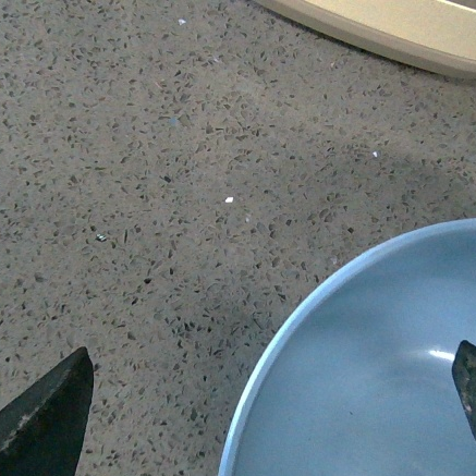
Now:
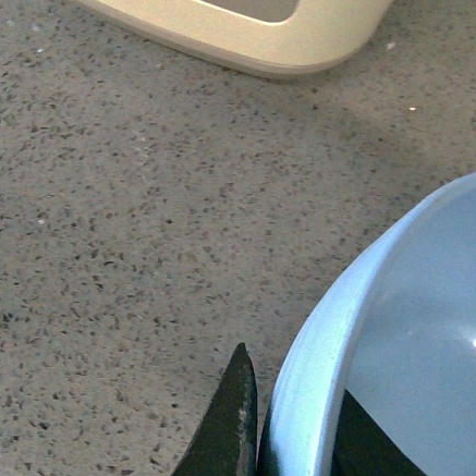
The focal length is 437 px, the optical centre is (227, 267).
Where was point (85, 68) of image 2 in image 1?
[257, 67]
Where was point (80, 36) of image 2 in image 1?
[250, 34]
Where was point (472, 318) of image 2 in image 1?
out of view
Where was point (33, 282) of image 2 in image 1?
[214, 290]
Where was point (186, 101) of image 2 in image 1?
[362, 103]
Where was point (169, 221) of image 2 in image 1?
[350, 230]
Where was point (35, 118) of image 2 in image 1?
[210, 118]
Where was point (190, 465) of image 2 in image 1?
on the gripper
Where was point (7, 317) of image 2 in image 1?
[188, 326]
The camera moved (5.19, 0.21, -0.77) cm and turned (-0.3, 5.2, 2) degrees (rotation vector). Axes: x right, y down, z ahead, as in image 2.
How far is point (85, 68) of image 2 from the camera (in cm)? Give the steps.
Same point in image 1: (257, 67)
Lens distortion: small
With the camera's turn undone = (257, 67) rotated by (0.3, -5.2, -2) degrees = (210, 64)
Shift in x = 210 - 85 = 125 px
Pixels from centre = 210 - 227 = -17 px
Depth = (focal length * move right - pixels from centre * move ahead) / shift = (437 * 5.19 - (-17) * (-0.77)) / 125 = (2268.03 - 13.09) / 125 = 2254.94 / 125 = 18.0 cm
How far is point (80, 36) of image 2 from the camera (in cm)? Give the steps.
Same point in image 1: (250, 34)
Lens distortion: small
With the camera's turn undone = (250, 34) rotated by (0.3, -5.2, -2) degrees = (202, 31)
Shift in x = 202 - 80 = 122 px
Pixels from centre = 202 - 227 = -25 px
Depth = (focal length * move right - pixels from centre * move ahead) / shift = (437 * 5.19 - (-25) * (-0.77)) / 122 = (2268.03 - 19.25) / 122 = 2248.78 / 122 = 18.4 cm
